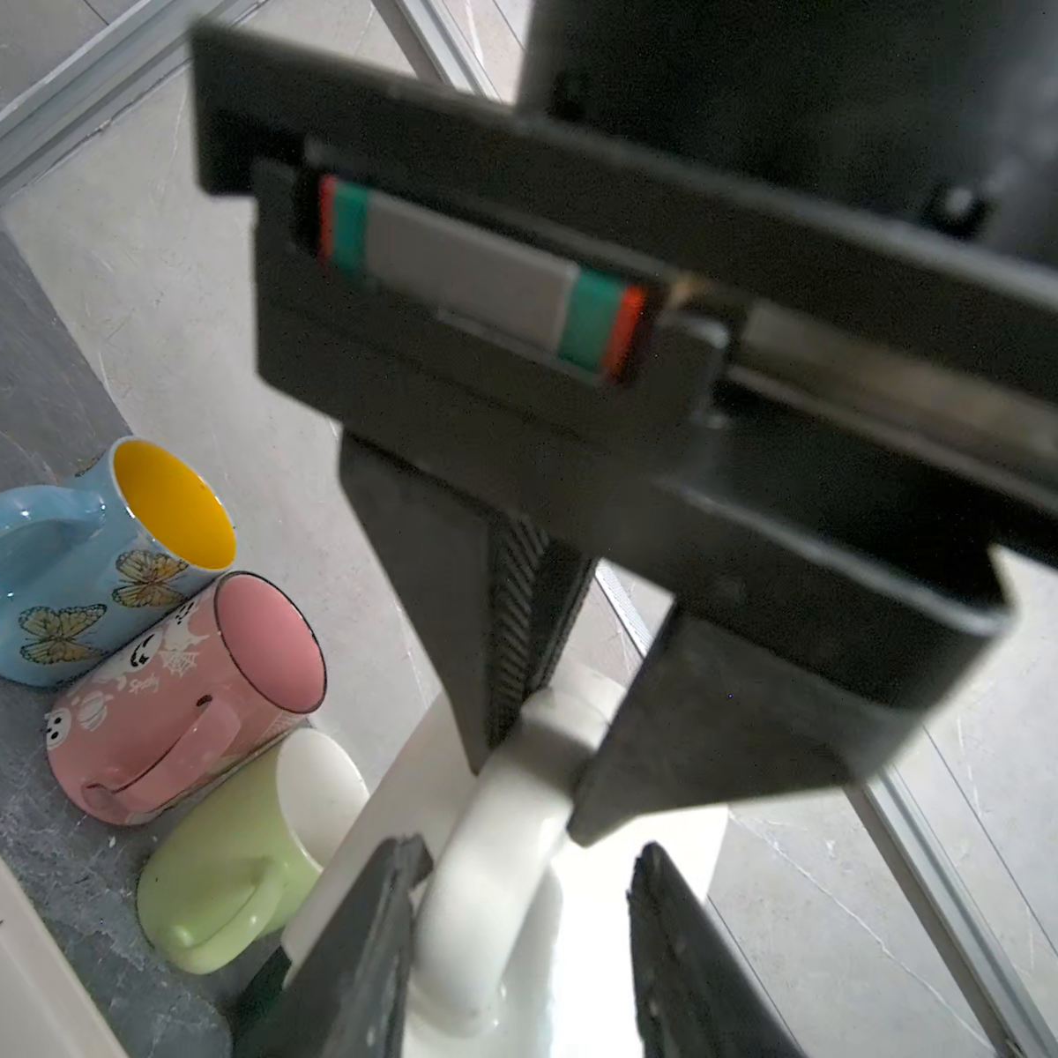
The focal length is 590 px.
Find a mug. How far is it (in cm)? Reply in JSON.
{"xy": [55, 567], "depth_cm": 28.0}
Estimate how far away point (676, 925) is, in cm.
7.3
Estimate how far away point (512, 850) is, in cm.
9.5
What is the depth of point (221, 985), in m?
0.33
